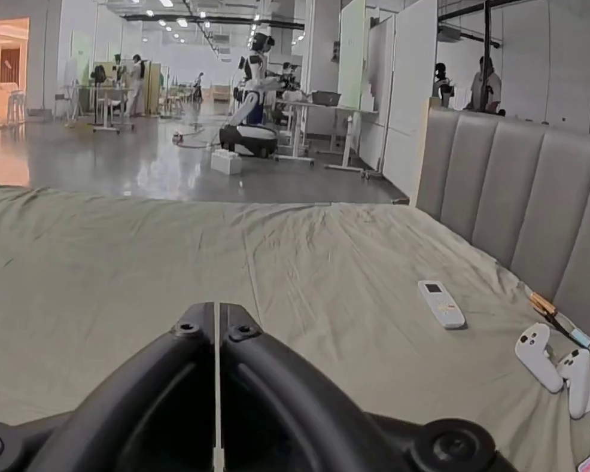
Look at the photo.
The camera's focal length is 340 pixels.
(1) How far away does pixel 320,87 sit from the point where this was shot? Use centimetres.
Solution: 541.6 cm.
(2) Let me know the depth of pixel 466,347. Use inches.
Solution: 20.4 in.
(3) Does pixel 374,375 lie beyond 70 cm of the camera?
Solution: No.
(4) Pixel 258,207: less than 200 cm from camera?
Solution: Yes.
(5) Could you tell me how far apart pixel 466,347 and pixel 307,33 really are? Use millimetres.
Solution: 5964 mm.
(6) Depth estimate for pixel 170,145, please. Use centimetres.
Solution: 420.2 cm.
